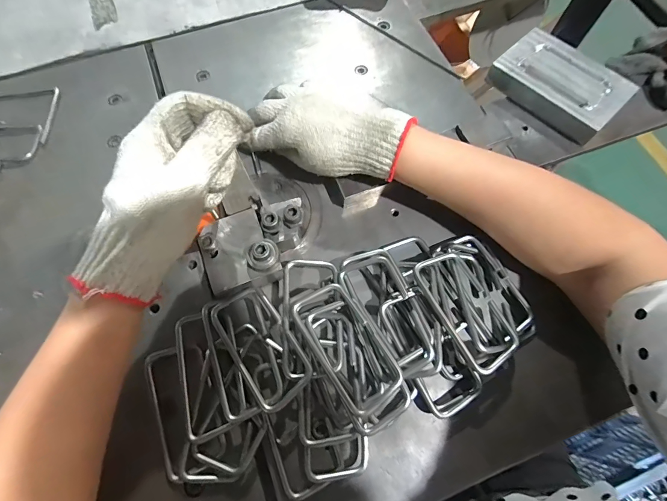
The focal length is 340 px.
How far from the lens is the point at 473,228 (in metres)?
0.341

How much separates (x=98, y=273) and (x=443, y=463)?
0.298 m

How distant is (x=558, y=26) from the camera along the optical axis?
76.2 centimetres

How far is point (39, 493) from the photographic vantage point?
0.695ft

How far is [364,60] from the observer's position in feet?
1.464

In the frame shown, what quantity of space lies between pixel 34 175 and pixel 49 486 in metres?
0.324

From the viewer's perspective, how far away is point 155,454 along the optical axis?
0.977 ft

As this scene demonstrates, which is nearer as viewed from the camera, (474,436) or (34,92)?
(474,436)

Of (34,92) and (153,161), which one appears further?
(34,92)

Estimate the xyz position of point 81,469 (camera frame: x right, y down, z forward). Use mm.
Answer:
(-175, 153, 239)

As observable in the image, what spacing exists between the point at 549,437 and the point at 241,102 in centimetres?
48.1

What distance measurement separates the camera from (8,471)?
0.670ft

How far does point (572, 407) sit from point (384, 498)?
0.179 m

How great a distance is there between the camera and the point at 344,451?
0.940 feet

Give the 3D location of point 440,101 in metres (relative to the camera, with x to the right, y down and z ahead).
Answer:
(0.132, -0.183, 0.421)

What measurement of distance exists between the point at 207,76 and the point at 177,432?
1.332ft

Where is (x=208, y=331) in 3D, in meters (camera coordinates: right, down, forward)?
(-0.111, 0.072, 0.304)

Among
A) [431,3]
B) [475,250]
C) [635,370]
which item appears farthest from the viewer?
[431,3]

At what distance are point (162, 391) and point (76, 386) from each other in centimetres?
8.7

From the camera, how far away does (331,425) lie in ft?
0.942

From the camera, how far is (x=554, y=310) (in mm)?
322

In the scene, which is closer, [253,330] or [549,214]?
[549,214]

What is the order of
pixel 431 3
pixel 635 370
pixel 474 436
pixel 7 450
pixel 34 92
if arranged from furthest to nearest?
pixel 431 3 > pixel 34 92 > pixel 474 436 > pixel 635 370 > pixel 7 450
